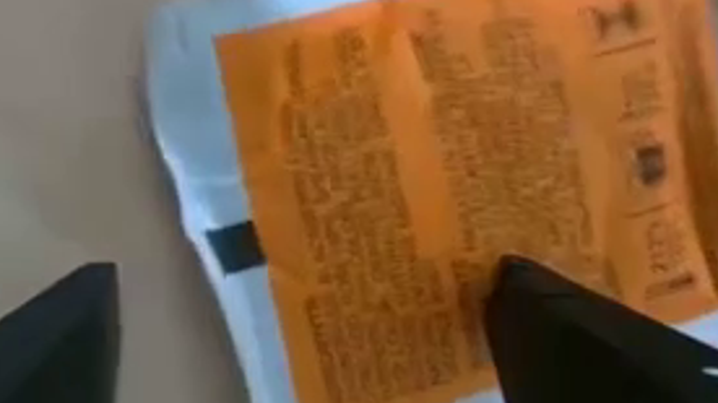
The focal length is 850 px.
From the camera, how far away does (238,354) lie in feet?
0.384

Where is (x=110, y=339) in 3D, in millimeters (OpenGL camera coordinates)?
(-29, -16, -97)

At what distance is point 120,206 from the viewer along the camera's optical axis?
0.380ft

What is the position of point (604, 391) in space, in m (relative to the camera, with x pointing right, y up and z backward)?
(0.023, -0.018, -0.085)

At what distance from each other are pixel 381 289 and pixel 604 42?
0.050m

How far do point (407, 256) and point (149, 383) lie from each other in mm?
40

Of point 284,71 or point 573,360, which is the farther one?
point 284,71

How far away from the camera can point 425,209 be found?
0.394 ft

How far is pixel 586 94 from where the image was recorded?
129 mm

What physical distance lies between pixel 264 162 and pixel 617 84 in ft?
0.178

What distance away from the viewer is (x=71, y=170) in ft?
0.375

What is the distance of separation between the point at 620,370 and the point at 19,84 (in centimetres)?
8.3

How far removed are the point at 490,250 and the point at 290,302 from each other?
2.9 centimetres

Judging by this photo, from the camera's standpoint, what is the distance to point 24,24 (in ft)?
0.371

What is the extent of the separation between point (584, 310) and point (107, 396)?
0.053m

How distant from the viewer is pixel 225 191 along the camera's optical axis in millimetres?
115

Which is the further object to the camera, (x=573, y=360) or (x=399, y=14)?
(x=399, y=14)

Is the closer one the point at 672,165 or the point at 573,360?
the point at 573,360

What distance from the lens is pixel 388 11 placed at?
121 mm

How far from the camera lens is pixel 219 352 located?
0.117 m

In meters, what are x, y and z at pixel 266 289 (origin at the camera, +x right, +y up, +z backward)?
(-0.013, -0.012, -0.116)
